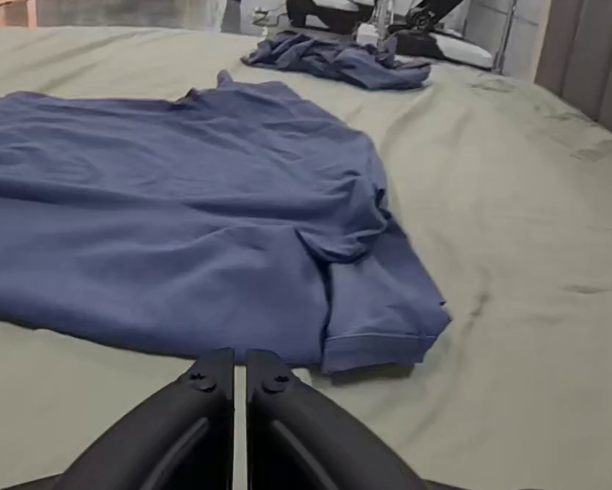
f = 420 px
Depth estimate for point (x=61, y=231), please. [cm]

roughly 27.2 cm

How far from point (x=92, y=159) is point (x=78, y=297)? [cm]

roughly 18.8 cm

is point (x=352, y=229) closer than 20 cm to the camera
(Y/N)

N

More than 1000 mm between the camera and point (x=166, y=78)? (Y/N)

N

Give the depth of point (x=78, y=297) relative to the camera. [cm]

roughly 22.9 cm

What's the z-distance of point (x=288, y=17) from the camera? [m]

roughly 3.992 m

